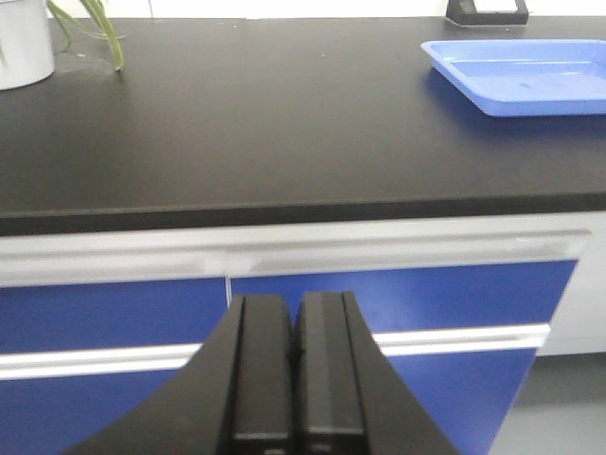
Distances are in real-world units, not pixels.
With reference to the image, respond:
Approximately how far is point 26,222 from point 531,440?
4.161 ft

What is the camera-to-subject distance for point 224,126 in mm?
538

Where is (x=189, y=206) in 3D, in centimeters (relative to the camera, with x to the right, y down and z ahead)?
(-8.8, -0.1, 40.1)

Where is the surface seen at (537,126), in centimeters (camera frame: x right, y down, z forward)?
(28.1, -9.2, 54.0)

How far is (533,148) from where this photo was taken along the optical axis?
1.628ft

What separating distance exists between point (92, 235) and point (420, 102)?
1.385 feet

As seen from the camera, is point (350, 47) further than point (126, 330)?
Yes

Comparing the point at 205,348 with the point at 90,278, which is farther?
the point at 90,278

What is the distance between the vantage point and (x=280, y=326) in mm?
106

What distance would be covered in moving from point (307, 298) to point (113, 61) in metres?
0.733

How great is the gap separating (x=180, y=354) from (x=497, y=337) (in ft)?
1.190

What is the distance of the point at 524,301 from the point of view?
20.50 inches

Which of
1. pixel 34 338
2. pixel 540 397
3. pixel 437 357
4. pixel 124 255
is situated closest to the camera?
pixel 124 255

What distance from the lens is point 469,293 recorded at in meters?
0.504

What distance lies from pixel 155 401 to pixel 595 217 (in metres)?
0.486

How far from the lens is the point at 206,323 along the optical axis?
0.491 metres

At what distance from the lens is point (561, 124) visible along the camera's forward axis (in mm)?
545

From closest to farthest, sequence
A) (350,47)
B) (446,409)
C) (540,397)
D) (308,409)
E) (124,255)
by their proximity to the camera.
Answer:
(308,409)
(124,255)
(446,409)
(350,47)
(540,397)

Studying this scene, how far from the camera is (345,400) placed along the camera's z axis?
0.081 m

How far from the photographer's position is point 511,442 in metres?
1.158

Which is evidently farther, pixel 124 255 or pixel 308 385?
pixel 124 255

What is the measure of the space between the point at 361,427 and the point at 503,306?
0.507m

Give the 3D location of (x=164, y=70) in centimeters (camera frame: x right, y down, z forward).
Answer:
(-19.3, -20.6, 70.7)
